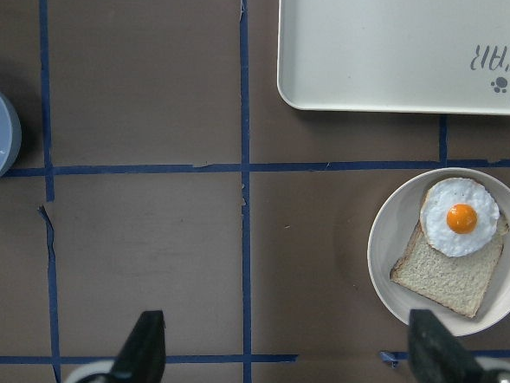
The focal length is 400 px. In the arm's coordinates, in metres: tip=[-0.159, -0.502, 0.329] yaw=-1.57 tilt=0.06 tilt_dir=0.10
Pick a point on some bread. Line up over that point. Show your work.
Bread: pixel (455, 282)
Where the gripper would land: (263, 211)
Error right in the image ~ 0.228 m
Error up in the image ~ -0.086 m
Image right, in the arm's axes = (cos(yaw), sin(yaw)) = (cos(-1.57), sin(-1.57)) = (0.001, -1.000)
Image up, in the arm's axes = (-sin(yaw), cos(yaw)) = (1.000, 0.001)
Move = error right * image right + error up * image up = 0.228 * (0.001, -1.000) + (-0.086) * (1.000, 0.001) = (-0.086, -0.228) m
New position = tip + move = (-0.159, -0.502) + (-0.086, -0.228) = (-0.245, -0.730) m
Length of the move = sqrt((-0.086)**2 + (-0.228)**2) = 0.244 m
Lined up already (within 0.02 m)? 0.244 >= 0.02, so no
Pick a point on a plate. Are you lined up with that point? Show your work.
Plate: pixel (397, 218)
Where the gripper would land: (263, 211)
Error right in the image ~ 0.162 m
Error up in the image ~ -0.010 m
Image right, in the arm's axes = (cos(yaw), sin(yaw)) = (cos(-1.57), sin(-1.57)) = (0.001, -1.000)
Image up, in the arm's axes = (-sin(yaw), cos(yaw)) = (1.000, 0.001)
Move = error right * image right + error up * image up = 0.162 * (0.001, -1.000) + (-0.010) * (1.000, 0.001) = (-0.010, -0.162) m
New position = tip + move = (-0.159, -0.502) + (-0.010, -0.162) = (-0.169, -0.664) m
Length of the move = sqrt((-0.010)**2 + (-0.162)**2) = 0.162 m
Lined up (within 0.02 m)? 0.162 >= 0.02, so no
